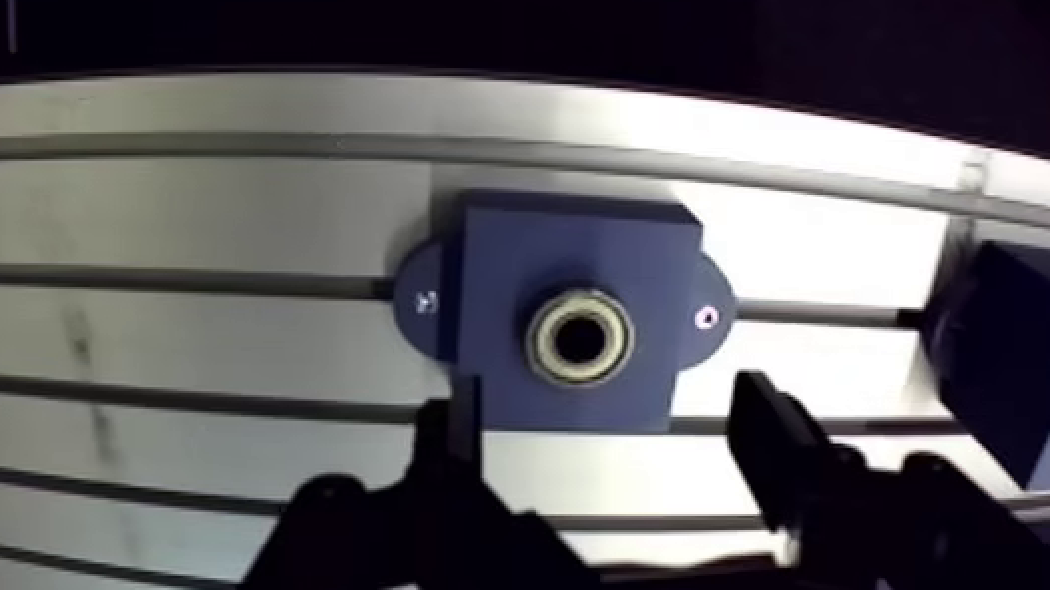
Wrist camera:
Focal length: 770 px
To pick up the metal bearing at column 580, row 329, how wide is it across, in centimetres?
About 3.4 centimetres, judging by the image.

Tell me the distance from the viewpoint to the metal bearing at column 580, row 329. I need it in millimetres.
Approximately 244 millimetres.

